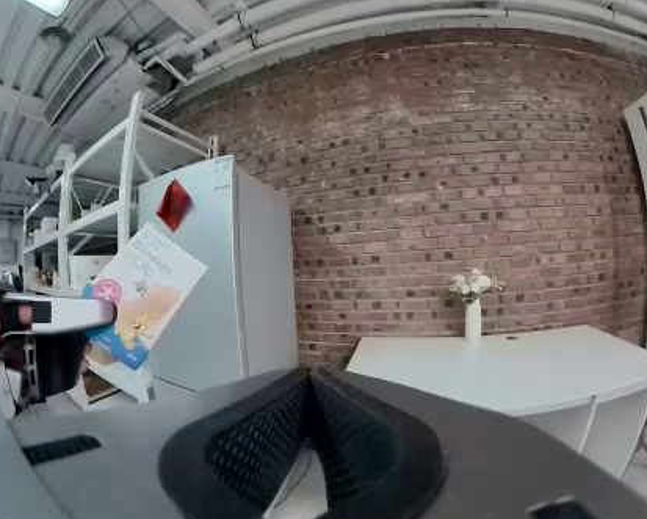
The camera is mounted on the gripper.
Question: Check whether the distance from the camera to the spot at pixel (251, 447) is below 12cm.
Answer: Yes.

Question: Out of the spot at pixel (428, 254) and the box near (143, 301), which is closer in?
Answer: The box near (143, 301).

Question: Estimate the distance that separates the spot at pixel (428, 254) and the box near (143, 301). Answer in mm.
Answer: Roughly 1145mm.

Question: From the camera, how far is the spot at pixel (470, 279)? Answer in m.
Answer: Roughly 0.939m.

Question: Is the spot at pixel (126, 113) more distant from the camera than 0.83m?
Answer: Yes.

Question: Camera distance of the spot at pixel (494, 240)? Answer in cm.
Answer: Roughly 102.6cm.

